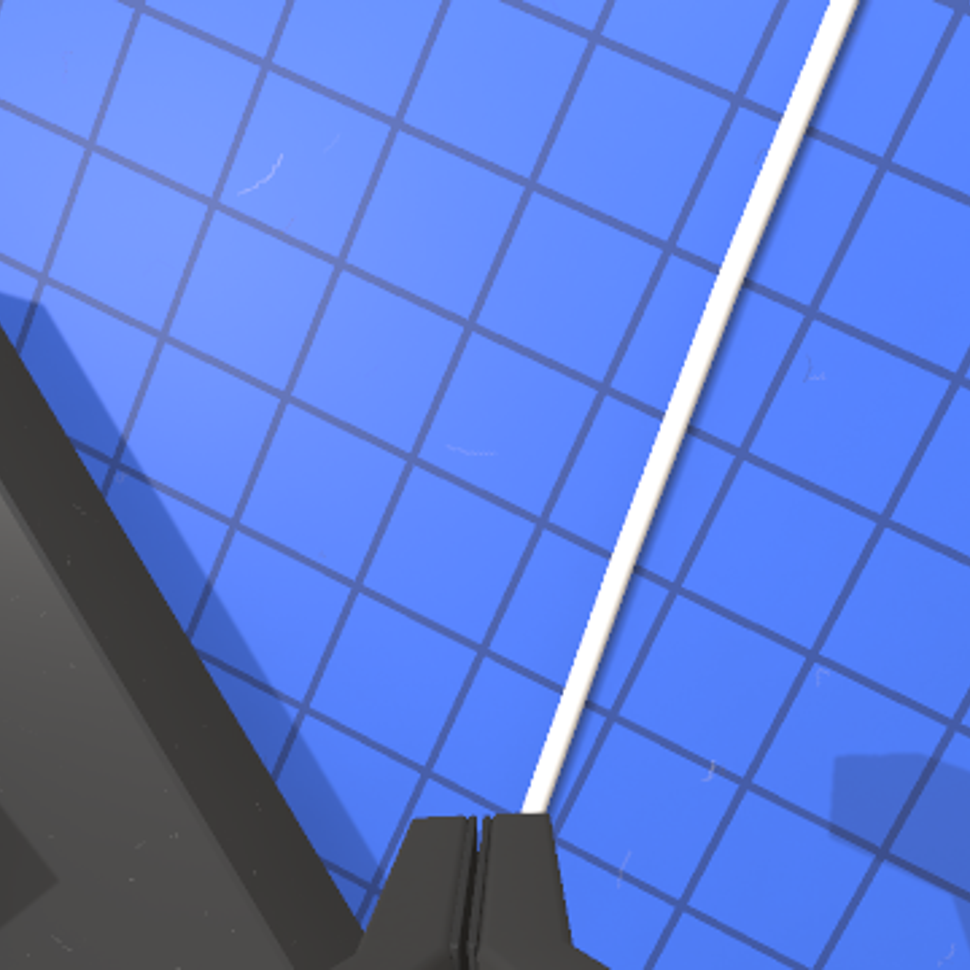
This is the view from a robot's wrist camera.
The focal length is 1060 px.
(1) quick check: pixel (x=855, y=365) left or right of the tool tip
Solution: right
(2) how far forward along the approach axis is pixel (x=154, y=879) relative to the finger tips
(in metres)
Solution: 0.053
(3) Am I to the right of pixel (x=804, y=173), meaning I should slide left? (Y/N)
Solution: N
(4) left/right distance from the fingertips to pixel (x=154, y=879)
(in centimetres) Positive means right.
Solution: -5.7
